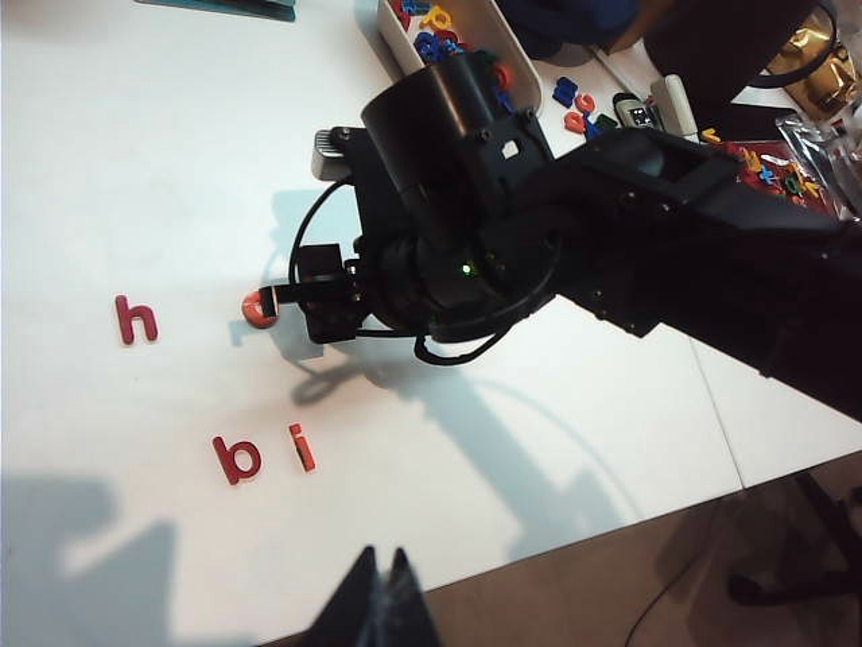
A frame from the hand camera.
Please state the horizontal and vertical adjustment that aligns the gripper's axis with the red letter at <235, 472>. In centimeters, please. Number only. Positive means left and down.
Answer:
(12.4, 19.1)
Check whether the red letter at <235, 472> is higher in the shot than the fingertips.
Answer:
yes
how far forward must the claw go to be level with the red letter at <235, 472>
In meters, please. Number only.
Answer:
0.229
